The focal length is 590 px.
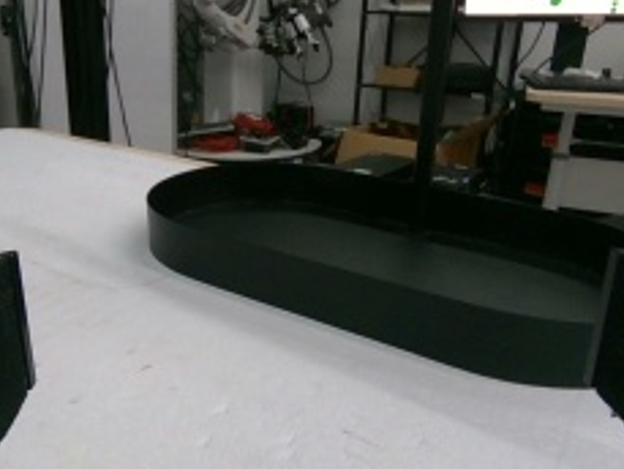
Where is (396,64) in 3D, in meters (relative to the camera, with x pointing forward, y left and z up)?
(3.404, -0.460, 0.950)

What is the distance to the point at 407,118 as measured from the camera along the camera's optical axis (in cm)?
334.4

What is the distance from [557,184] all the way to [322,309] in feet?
5.46

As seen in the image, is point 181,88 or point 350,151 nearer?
point 350,151

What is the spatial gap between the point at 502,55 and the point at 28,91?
238.0cm

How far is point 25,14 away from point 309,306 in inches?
77.54

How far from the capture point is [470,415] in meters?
0.22

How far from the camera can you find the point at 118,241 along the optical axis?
0.36 m

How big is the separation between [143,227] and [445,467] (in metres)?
0.26

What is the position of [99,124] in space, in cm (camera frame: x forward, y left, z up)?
(148.8, 55.1, 28.6)

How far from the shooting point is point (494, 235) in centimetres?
38.5

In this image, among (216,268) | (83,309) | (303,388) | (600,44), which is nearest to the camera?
(303,388)

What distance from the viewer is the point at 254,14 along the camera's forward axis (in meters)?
3.15

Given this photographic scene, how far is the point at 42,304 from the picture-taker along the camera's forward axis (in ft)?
0.91

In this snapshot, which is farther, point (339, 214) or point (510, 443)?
point (339, 214)

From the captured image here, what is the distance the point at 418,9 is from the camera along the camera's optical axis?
121.77 inches

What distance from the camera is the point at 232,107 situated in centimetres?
329.3
